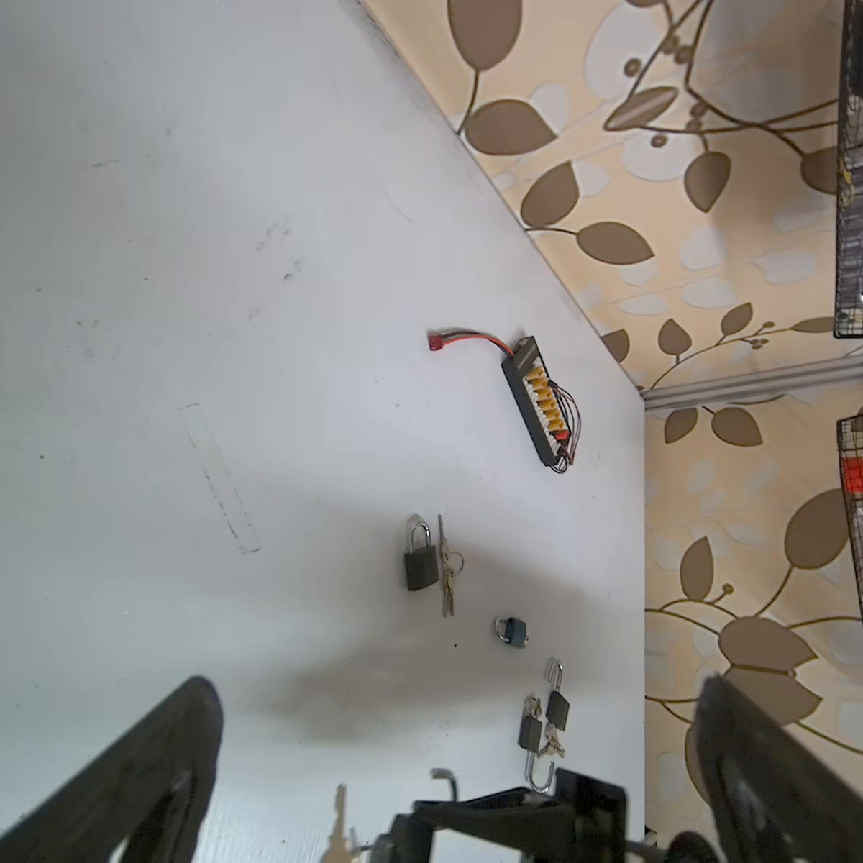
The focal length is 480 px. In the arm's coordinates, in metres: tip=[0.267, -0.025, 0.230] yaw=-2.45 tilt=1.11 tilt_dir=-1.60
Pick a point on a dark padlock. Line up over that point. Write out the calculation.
Dark padlock: at (421, 559)
Spot straight below the gripper: (72, 634)
Offset right in the picture: about 0.223 m
Offset up in the picture: about 0.036 m
Picture right, in the arm's axes = (cos(yaw), sin(yaw)) = (cos(-2.45), sin(-2.45)) = (-0.770, -0.638)
Picture up, in the arm's axes = (-sin(yaw), cos(yaw)) = (0.638, -0.770)
Move = offset right * picture right + offset up * picture up = 0.223 * (-0.770, -0.638) + 0.036 * (0.638, -0.770) = (-0.149, -0.170) m
New position = tip + move = (0.267, -0.025) + (-0.149, -0.170) = (0.118, -0.195) m
Length of the move = sqrt((-0.149)^2 + (-0.170)^2) = 0.226 m
Already lined up (within 0.02 m)? 0.226 >= 0.02, so no
